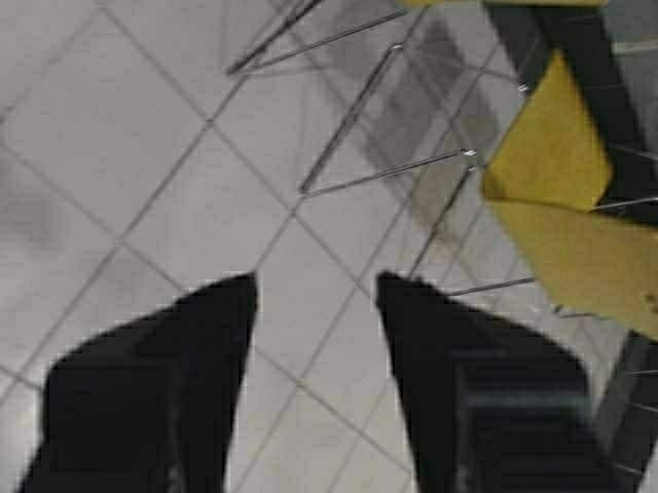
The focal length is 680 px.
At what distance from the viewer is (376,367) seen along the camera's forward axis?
1.735 metres

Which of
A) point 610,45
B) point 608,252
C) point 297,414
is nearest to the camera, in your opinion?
point 608,252

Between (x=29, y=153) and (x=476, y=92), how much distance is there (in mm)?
1226

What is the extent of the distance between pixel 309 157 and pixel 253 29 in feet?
0.959

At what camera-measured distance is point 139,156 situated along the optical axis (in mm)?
1254

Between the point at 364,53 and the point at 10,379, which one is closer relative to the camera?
the point at 10,379

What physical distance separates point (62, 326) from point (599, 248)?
0.902m

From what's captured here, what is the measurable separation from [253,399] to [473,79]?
108.5cm

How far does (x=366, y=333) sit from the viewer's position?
5.568 feet

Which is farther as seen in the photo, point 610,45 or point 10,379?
point 610,45

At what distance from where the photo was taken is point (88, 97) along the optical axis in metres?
1.182

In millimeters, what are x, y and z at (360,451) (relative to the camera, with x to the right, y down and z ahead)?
(72, 463, 1719)

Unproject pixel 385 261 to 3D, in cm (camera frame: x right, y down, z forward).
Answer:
(13.5, -1.6, 172.5)

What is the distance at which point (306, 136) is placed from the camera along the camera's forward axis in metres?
1.499

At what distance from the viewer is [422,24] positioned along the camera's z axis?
171.8cm

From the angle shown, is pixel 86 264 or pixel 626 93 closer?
pixel 86 264

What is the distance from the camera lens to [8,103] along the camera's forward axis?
1096mm

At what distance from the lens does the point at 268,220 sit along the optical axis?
1452 mm

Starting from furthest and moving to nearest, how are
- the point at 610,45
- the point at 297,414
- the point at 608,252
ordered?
the point at 610,45
the point at 297,414
the point at 608,252

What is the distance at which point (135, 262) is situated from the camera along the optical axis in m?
1.259

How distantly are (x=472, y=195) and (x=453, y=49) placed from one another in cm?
40.8

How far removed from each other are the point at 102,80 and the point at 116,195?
7.94 inches

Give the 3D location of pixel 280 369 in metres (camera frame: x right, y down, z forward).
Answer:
(-0.113, 0.225, 1.512)
